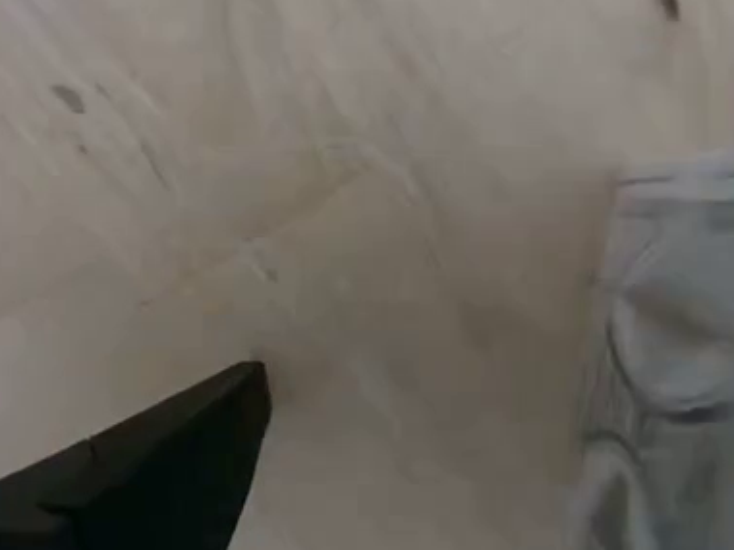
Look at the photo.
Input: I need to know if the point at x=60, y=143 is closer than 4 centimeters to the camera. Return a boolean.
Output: false
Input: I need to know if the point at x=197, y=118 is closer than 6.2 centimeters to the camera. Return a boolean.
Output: false
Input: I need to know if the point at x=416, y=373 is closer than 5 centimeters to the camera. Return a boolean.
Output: false
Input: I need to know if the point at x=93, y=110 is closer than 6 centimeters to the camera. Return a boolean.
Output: false
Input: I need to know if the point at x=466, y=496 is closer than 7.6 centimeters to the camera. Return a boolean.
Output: false
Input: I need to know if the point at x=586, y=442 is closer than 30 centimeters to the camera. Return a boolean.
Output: true
